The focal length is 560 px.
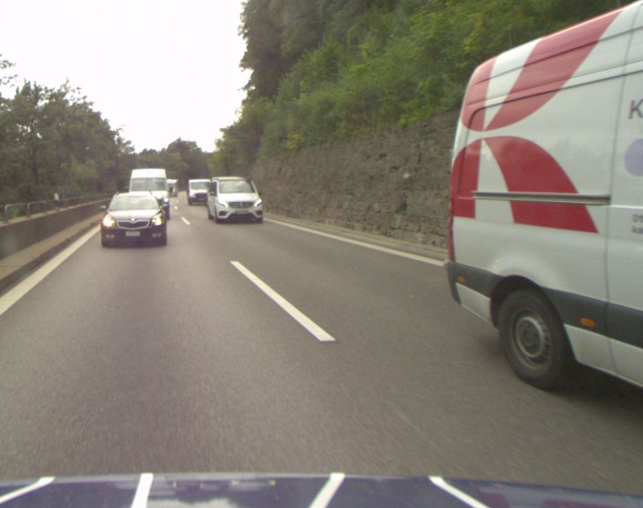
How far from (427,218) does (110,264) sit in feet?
26.0

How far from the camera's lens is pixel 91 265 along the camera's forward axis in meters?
11.5

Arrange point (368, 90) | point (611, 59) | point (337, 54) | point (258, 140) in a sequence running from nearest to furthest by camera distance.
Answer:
point (611, 59)
point (368, 90)
point (337, 54)
point (258, 140)

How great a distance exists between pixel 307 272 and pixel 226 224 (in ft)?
41.1

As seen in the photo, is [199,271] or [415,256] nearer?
[415,256]

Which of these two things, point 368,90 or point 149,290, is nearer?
point 149,290

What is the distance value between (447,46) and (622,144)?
11937 mm

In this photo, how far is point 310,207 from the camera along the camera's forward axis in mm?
23190

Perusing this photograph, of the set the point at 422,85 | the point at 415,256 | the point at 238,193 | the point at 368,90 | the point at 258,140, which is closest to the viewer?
the point at 415,256

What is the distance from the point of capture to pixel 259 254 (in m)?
13.4

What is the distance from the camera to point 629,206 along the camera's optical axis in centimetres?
394

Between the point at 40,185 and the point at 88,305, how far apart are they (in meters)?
28.8

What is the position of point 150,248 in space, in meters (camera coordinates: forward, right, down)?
(14.73, -4.61, -0.10)

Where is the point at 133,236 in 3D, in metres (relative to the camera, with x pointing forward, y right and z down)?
(13.74, -4.76, -0.38)

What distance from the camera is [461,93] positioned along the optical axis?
5.57m

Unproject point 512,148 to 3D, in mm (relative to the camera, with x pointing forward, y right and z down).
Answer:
(4846, 1341, -816)

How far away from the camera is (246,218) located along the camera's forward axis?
85.8 ft

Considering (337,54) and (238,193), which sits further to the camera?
(337,54)

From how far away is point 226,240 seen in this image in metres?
16.6

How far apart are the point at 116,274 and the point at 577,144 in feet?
27.4

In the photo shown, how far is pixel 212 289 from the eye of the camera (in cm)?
898

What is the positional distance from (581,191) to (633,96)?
0.64 meters

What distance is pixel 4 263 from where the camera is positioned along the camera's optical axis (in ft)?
34.0
